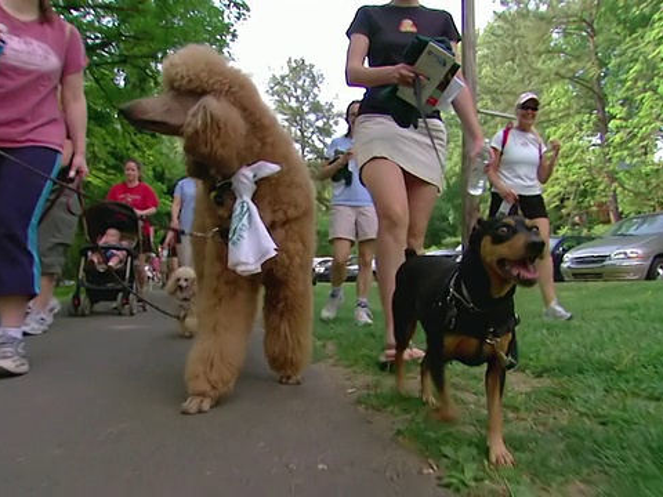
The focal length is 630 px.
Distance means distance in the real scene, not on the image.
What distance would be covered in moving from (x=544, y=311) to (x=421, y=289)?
3646 millimetres

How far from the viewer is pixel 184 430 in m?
2.92

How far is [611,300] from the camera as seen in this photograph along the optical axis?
8324 mm

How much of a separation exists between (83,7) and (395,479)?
40.8ft

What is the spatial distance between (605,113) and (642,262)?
1903cm

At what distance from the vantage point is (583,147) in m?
30.1

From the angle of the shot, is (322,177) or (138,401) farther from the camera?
(322,177)

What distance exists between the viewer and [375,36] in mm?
4142

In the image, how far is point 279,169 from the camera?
3.54 metres

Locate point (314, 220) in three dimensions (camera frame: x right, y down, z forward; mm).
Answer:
(-102, -171, 3837)

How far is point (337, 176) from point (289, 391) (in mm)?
3376

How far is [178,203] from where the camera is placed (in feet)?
26.5

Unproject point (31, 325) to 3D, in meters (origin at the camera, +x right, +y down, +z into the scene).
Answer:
(-2.65, 0.68, 5.79)

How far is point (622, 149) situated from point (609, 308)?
21.8 meters

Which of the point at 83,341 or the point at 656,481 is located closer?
the point at 656,481

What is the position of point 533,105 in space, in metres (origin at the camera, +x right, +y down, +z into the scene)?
(1.99, -1.40, 6.10)

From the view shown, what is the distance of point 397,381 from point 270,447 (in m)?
1.16

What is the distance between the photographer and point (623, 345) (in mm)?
4050

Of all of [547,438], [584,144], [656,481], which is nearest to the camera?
[656,481]

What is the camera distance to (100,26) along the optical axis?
12980mm

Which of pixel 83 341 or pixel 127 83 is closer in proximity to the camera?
pixel 83 341

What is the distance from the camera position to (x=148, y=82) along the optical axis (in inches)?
546

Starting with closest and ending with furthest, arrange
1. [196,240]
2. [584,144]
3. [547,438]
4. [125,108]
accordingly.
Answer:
[547,438] < [125,108] < [196,240] < [584,144]
